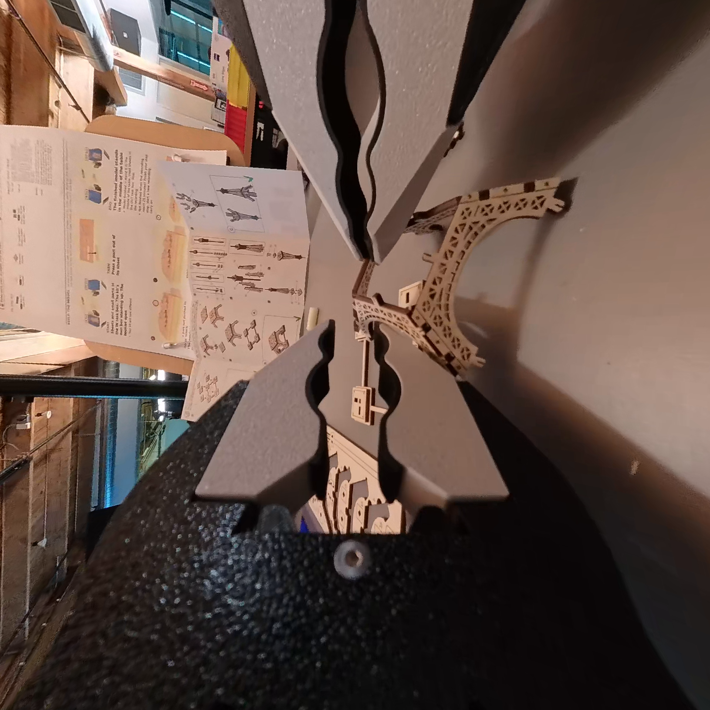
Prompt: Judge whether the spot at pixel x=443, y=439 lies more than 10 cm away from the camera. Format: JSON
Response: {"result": false}

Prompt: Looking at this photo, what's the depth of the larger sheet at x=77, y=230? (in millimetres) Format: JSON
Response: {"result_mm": 429}

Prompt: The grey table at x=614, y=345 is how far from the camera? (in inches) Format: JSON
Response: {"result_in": 3.2}

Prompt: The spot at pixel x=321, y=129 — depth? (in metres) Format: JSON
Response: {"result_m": 0.095}

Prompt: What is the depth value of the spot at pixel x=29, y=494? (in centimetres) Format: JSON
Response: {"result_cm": 423.8}

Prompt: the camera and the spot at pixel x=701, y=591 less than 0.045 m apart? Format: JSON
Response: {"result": false}

